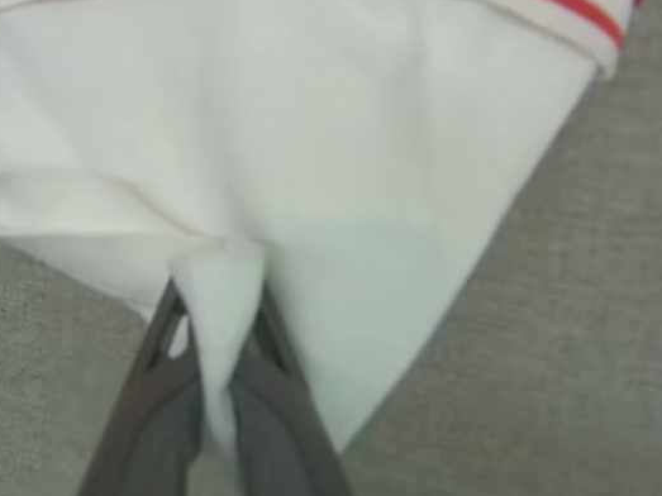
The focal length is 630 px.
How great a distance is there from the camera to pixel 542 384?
13.6 cm

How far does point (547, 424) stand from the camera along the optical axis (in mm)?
137

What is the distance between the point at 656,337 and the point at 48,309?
0.14 meters

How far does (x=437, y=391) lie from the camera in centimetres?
13.9

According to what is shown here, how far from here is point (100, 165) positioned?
5.04 inches

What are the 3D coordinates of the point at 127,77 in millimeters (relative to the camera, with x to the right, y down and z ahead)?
(-44, -37, 128)

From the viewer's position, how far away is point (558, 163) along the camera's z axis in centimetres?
13.5

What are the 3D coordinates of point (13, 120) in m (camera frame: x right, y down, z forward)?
(-0.072, -0.029, 0.131)

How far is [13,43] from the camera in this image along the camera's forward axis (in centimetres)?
13.2

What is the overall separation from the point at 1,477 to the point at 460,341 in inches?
4.79

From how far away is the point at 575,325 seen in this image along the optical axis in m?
0.14

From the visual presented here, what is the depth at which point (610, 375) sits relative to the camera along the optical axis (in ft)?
0.44

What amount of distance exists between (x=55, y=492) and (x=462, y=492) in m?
0.10

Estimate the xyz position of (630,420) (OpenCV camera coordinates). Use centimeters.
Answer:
(5.9, 3.4, 13.5)

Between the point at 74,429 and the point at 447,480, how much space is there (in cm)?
9.0

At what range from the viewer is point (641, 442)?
134 millimetres

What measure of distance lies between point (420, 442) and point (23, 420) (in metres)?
0.10
